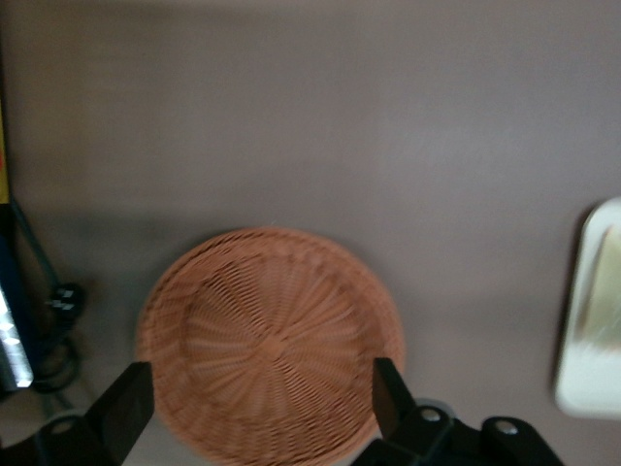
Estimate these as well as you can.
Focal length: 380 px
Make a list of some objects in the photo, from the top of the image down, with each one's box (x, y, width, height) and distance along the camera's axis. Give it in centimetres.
white plastic tray: [555, 197, 66, 221]; 46.9 cm
black power cable: [11, 198, 74, 219]; 47.5 cm
round wicker basket: [138, 228, 267, 238]; 45.5 cm

